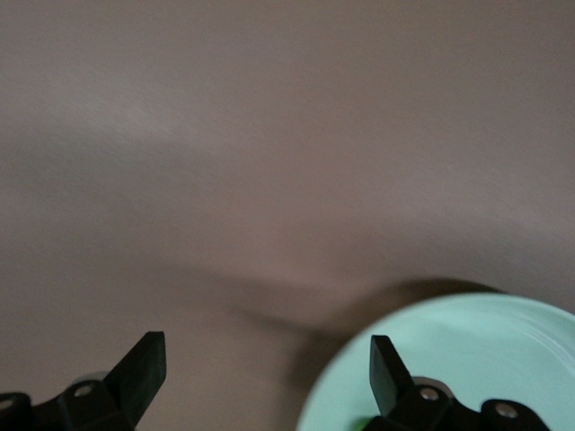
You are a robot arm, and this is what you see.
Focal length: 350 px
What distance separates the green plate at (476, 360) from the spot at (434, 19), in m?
0.198

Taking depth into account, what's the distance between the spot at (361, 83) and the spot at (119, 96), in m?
0.143

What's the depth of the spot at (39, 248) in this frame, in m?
0.215

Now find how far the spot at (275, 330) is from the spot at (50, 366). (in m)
0.147

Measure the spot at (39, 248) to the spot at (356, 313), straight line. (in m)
0.200

